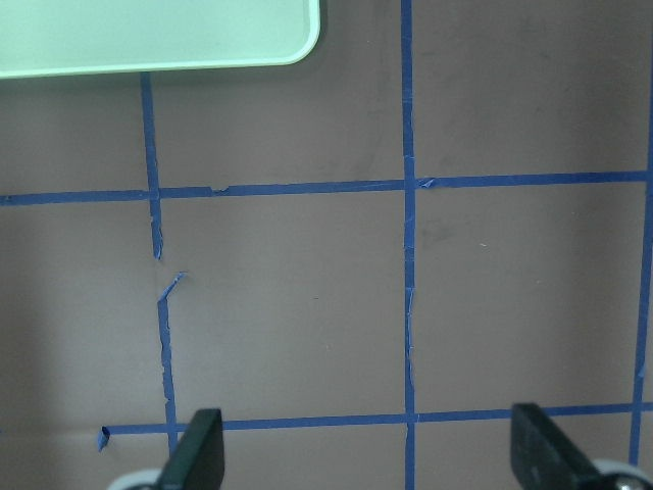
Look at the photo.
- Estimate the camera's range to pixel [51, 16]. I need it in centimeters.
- The depth is 42 centimeters.
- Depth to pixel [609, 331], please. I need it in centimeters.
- Close to 48 centimeters.
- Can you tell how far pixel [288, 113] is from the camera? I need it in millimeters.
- Looks like 437 millimeters.
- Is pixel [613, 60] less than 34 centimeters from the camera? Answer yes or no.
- no
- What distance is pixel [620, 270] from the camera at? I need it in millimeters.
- Maybe 466 millimeters.
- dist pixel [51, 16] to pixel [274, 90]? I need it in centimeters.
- They're about 21 centimeters apart.
